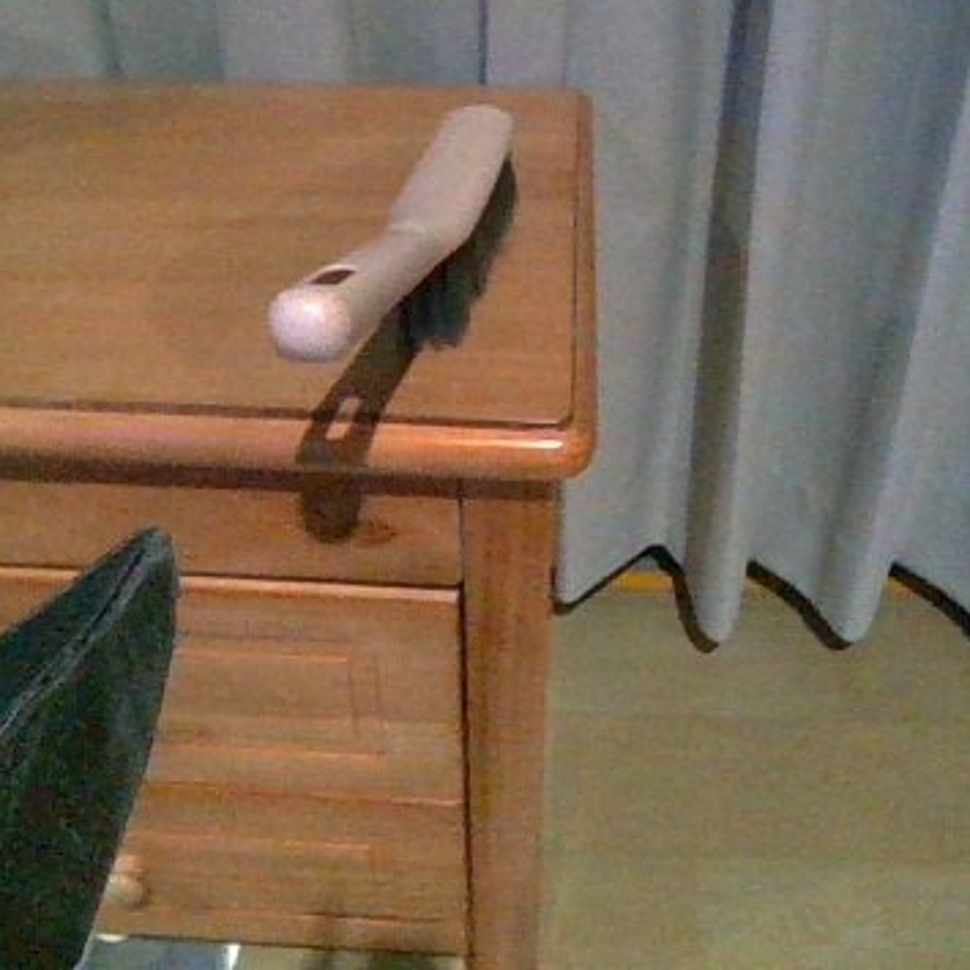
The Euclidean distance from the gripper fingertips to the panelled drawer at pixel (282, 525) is 39 cm.
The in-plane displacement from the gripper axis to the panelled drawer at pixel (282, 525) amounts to 11 cm to the left and 24 cm down.
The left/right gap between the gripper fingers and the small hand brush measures 5 cm to the left.
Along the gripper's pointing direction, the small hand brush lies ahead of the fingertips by 30 cm.
